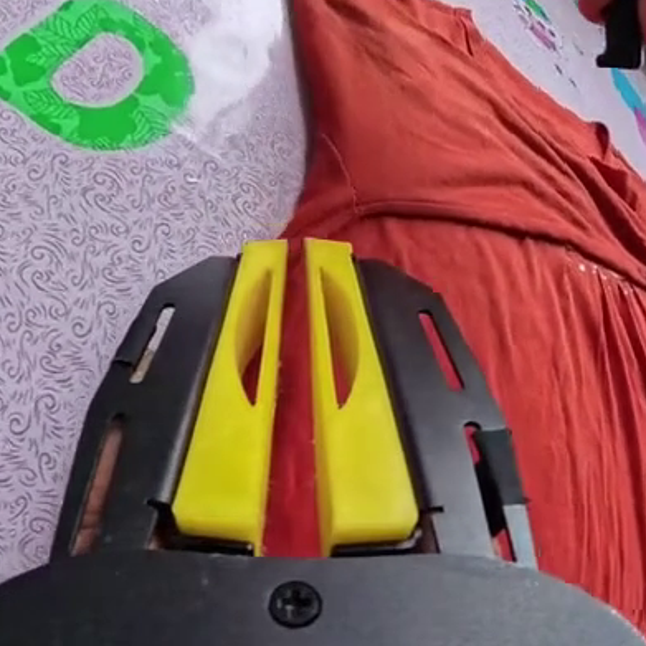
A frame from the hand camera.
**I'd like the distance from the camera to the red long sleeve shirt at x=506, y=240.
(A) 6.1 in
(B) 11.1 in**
(B)

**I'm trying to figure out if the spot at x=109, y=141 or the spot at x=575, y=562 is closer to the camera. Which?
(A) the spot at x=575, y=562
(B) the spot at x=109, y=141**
(B)

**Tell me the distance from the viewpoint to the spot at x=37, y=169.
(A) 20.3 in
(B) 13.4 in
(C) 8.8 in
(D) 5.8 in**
(D)

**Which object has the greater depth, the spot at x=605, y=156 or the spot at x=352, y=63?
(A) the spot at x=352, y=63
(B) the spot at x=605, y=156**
(B)

